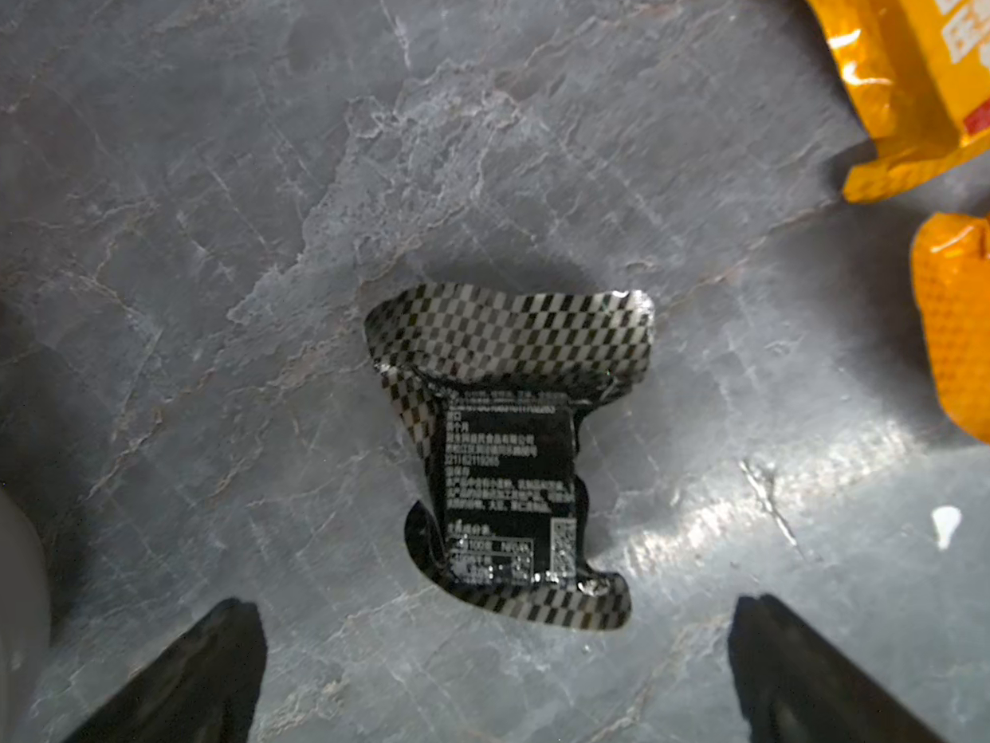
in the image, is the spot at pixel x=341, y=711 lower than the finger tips Yes.
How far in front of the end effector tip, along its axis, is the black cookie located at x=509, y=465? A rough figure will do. Roughly 4 centimeters.
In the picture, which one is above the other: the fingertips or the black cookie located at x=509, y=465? The black cookie located at x=509, y=465.
